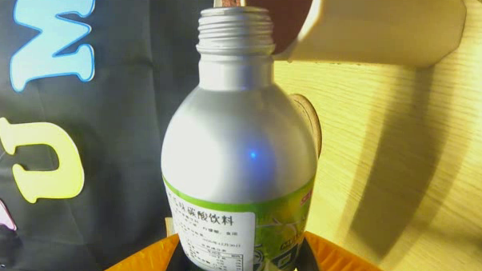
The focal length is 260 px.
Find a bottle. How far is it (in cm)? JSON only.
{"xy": [238, 145], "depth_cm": 8.2}
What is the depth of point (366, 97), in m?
0.23
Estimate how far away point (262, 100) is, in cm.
8.8
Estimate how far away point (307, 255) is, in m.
0.12
